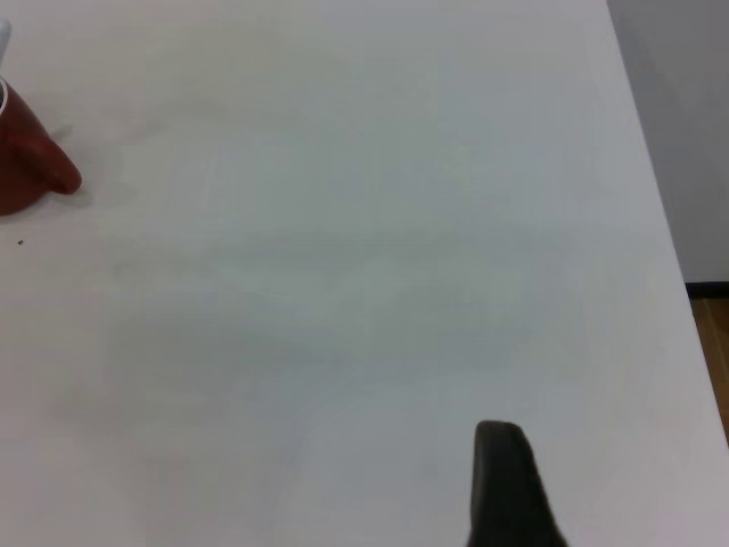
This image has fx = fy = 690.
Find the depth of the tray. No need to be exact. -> No tray in view, so I can't say.
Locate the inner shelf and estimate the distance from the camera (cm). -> I can't find the inner shelf in this picture.
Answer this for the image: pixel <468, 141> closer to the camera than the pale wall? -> yes
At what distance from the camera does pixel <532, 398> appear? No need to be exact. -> 40 cm from the camera.
